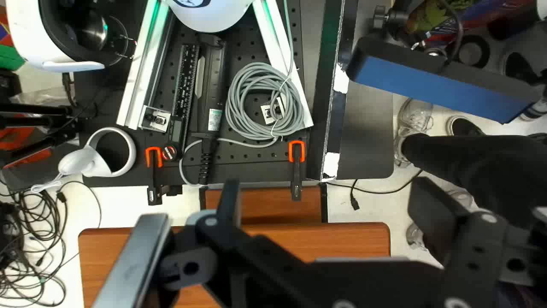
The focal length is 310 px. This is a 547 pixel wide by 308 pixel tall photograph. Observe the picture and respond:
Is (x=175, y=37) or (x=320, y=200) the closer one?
(x=175, y=37)

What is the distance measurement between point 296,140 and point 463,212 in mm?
437

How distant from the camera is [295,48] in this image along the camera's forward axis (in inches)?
21.91

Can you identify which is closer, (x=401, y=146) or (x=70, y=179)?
(x=401, y=146)

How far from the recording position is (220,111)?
55.4 centimetres

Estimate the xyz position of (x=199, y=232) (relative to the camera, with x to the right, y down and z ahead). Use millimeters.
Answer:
(-26, 27, 109)

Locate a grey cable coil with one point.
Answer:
(265, 102)

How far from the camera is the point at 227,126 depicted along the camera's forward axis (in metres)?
0.57

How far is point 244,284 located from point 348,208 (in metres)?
1.30

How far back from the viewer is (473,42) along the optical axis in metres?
1.10

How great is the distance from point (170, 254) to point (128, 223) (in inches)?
59.34

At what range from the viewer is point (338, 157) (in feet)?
1.87

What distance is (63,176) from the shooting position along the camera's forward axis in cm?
52.0

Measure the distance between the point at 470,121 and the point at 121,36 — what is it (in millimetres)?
1253

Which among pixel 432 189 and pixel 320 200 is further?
pixel 320 200

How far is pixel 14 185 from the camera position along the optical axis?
1.15 m

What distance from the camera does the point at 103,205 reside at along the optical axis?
56.94 inches

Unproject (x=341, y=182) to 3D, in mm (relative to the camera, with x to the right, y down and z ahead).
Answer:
(287, 119, 1339)
